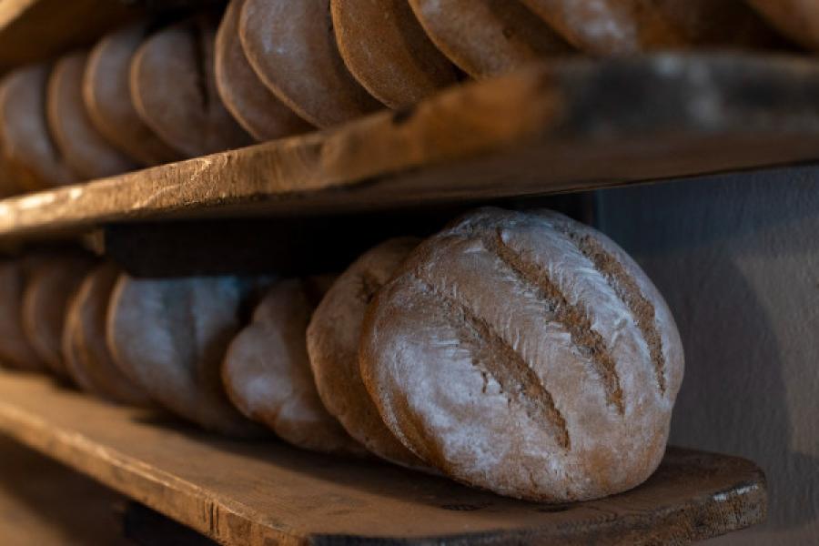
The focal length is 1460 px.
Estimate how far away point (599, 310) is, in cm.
105.2
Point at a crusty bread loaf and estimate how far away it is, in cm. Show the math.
Location: (524, 358)
Edge pixels: (377, 296), (669, 421)
Size in the image = sqrt((669 - 377)**2 + (421 - 296)**2) = 318 px
Actual size ~ 23.0 cm
Depth = focal length * actual size / size in the image = 1460 * 23.0 / 318 = 105.6 cm
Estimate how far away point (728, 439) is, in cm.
125.1
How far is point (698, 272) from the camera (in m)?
1.273
